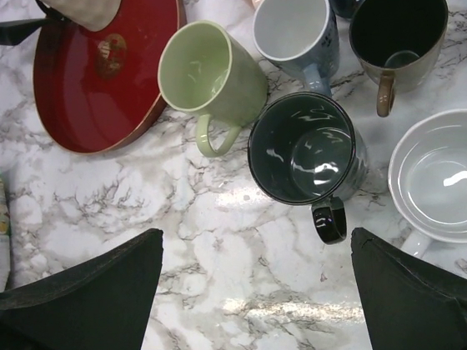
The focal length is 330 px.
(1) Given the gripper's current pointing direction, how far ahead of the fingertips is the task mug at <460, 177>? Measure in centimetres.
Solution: 11.2cm
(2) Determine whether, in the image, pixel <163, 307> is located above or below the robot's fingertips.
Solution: Below
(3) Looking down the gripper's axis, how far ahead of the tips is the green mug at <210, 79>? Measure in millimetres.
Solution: 268mm
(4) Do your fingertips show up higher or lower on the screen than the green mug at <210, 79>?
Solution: Lower
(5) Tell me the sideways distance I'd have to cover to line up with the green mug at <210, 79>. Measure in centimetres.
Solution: 6.0cm left
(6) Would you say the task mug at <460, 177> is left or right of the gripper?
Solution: Right
